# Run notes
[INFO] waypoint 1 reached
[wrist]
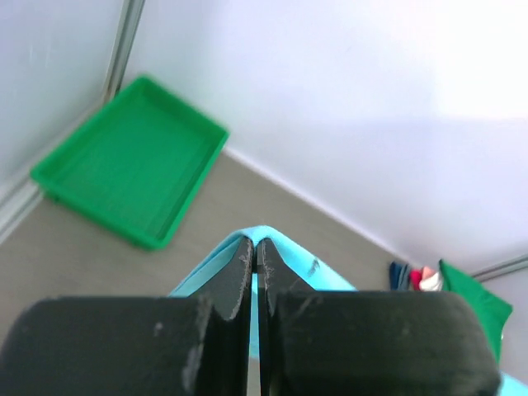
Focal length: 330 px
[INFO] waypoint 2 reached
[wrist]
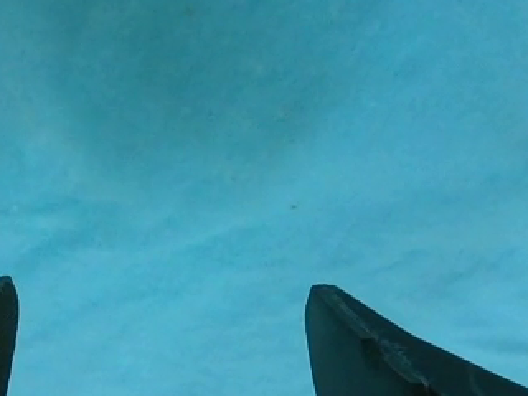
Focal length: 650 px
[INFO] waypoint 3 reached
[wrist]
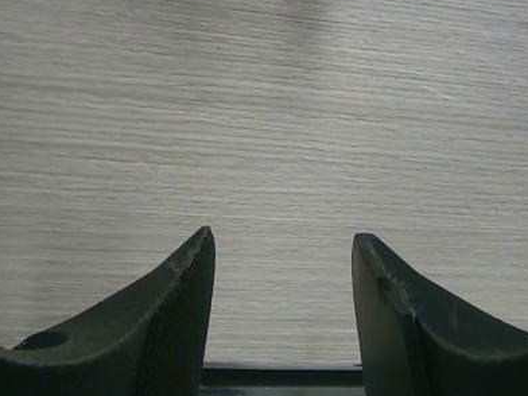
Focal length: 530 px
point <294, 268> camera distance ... 27.1cm
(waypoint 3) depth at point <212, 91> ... 21.4cm
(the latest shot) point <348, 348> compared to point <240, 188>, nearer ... point <240, 188>
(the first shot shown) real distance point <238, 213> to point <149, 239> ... 25.2cm
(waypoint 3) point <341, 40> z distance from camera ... 20.4cm
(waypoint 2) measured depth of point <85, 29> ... 16.3cm
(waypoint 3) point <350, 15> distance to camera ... 19.8cm
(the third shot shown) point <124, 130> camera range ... 22.1cm
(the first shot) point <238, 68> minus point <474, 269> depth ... -32.0cm
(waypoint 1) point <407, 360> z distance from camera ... 3.0cm
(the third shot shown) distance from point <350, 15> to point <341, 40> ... 1.0cm
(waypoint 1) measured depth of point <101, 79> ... 71.9cm
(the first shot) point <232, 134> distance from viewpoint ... 82.8cm
